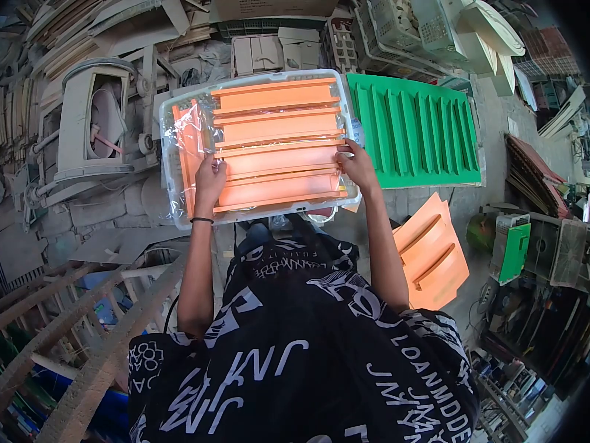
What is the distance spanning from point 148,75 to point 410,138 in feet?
3.399

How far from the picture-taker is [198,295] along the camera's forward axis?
345 mm

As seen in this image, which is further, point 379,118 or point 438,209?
point 438,209

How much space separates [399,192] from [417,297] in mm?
675

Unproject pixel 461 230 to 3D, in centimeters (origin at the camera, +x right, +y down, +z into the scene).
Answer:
(137.0, 5.8, 148.9)

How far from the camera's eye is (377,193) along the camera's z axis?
0.403 metres

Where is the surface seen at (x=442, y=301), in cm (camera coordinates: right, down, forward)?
(85.0, 44.3, 103.4)

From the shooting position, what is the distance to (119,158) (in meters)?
0.541

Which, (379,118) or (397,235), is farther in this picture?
(397,235)

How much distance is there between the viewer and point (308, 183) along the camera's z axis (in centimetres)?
52.5

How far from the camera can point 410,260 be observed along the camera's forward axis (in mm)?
899

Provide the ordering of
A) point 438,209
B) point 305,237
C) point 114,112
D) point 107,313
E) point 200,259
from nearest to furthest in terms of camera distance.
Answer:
point 200,259
point 305,237
point 114,112
point 438,209
point 107,313

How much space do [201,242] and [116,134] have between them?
0.538m

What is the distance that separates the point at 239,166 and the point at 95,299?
0.705 m

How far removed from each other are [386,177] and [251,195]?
44.4 cm

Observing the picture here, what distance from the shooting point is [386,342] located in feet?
0.692

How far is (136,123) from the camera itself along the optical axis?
1073 mm

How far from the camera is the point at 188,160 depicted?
0.527 m

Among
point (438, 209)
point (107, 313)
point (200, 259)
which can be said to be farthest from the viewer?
point (107, 313)

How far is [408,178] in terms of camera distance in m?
0.699

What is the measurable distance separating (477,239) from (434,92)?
1221mm

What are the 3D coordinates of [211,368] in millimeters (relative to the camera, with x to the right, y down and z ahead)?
(-80, 147, 181)
